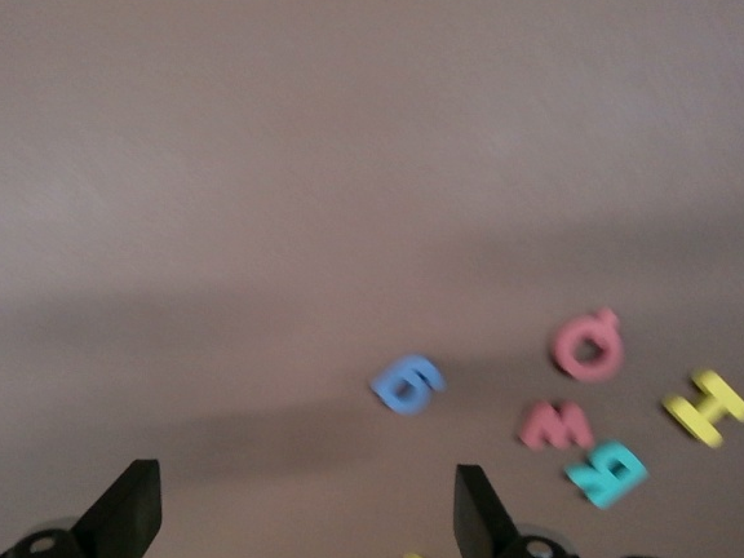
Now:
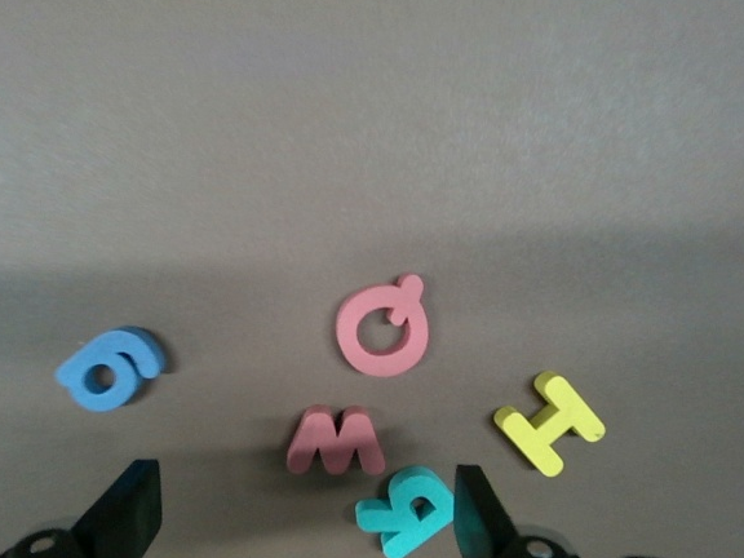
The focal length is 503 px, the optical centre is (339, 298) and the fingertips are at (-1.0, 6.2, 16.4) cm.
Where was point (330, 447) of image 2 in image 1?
[553, 429]
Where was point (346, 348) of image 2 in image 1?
[563, 362]
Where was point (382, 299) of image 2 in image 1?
[586, 326]
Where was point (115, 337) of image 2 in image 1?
[414, 362]
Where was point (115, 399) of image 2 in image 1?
[418, 406]
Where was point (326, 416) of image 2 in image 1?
[548, 408]
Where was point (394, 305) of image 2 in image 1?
[597, 330]
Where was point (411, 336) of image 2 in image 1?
[609, 351]
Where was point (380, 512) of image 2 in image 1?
[587, 472]
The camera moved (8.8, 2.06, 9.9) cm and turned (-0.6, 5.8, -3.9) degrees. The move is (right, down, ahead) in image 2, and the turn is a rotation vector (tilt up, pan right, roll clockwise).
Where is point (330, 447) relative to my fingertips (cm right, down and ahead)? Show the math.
Same point in image 1: (553, 429)
Lens distortion: small
With the camera's turn undone = (553, 429) rotated by (0.6, -5.8, 3.9) degrees = (486, 431)
Parallax in x = 486 − 330 = 156 px
Pixels from centre = 486 − 339 = 147 px
Depth = (focal length × move right − pixels from centre × move ahead) ÷ parallax = (503 × 8.8 − 147 × 9.9) ÷ 156 = (4426.4 − 1455.3) ÷ 156 = 2971.1 ÷ 156 = 19.0 cm
Right of the camera = (x − centre x) × depth ÷ focal length = (330 − 339) × 19.0 ÷ 503 = -0.3 cm
Down from the camera = (y − centre y) × depth ÷ focal length = (447 − 298) × 19.0 ÷ 503 = 5.6 cm
From the fingertips = (right, down, depth) − fingertips = (-0.3, 5.6, 19.0) − (-1.0, 6.2, 16.4) = (0.7, -0.6, 2.6) cm
Would the fingertips close on that exact spot? no
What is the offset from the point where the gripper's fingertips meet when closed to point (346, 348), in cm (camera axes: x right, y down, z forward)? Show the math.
Same point in image 1: (563, 362)
Lens distortion: small
With the camera's turn undone = (563, 362) rotated by (0.6, -5.8, 3.9) degrees = (500, 367)
Parallax in x = 500 − 346 = 154 px
Pixels from centre = 500 − 339 = 161 px
Depth = (focal length × move right − pixels from centre × move ahead) ÷ parallax = (503 × 8.8 − 161 × 9.9) ÷ 154 = (4426.4 − 1593.9) ÷ 154 = 2832.5 ÷ 154 = 18.4 cm
Right of the camera = (x − centre x) × depth ÷ focal length = (346 − 339) × 18.4 ÷ 503 = 0.3 cm
Down from the camera = (y − centre y) × depth ÷ focal length = (348 − 298) × 18.4 ÷ 503 = 1.8 cm
From the fingertips = (right, down, depth) − fingertips = (0.3, 1.8, 18.4) − (-1.0, 6.2, 16.4) = (1.3, -4.4, 2.0) cm
Would the fingertips close on that exact spot? no
